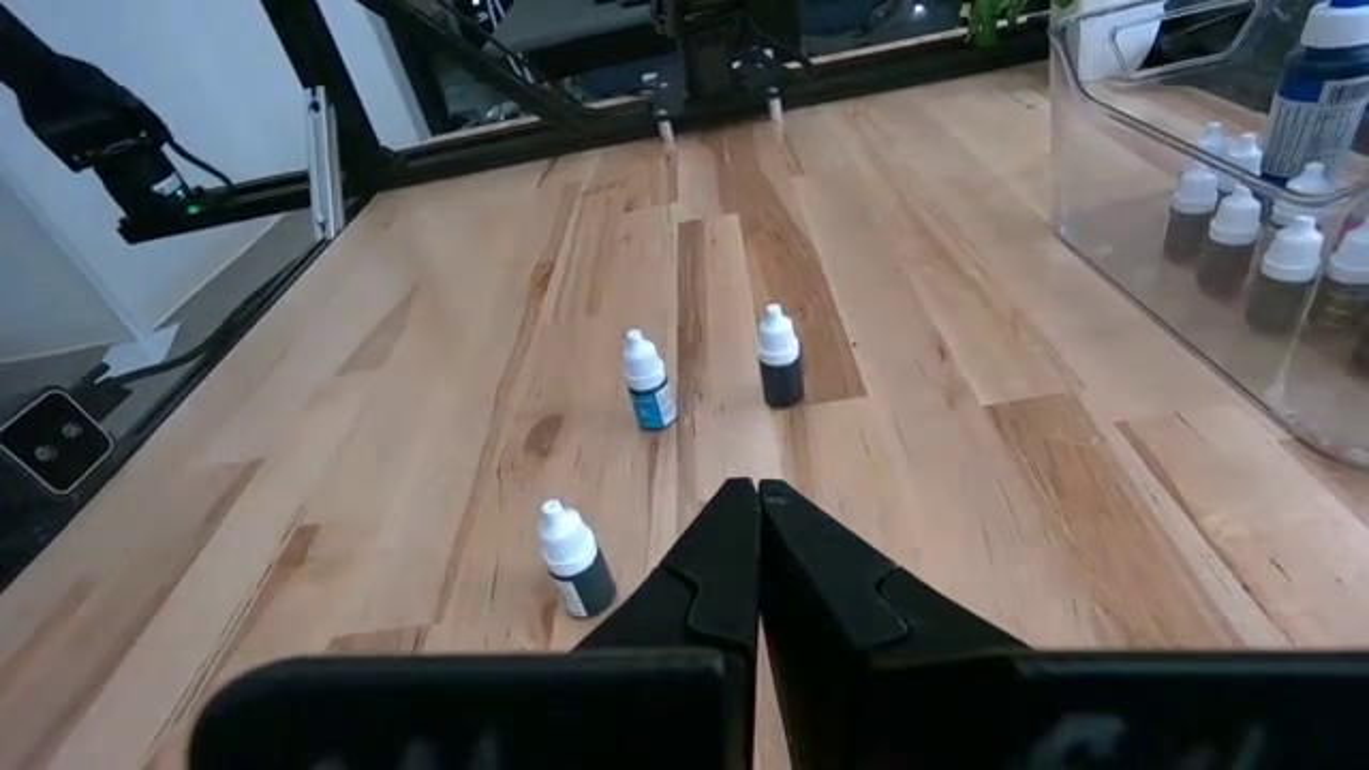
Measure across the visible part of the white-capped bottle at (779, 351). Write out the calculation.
Physical span ≈ 4.7 cm
Edge pixels: (773, 304), (786, 406)
Span in the image = √((786 − 773)² + (406 − 304)²) = 103 px
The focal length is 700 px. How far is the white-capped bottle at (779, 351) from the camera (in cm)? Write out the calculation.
Depth = focal length × physical span / span in the image = 700 × 4.7 / 103 = 31.9 cm
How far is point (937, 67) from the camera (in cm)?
66.5
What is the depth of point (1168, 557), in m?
0.224
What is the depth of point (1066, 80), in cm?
34.6
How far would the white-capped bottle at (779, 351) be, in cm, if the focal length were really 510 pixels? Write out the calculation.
Depth = focal length × physical span / span in the image = 510 × 4.7 / 103 = 23.3 cm
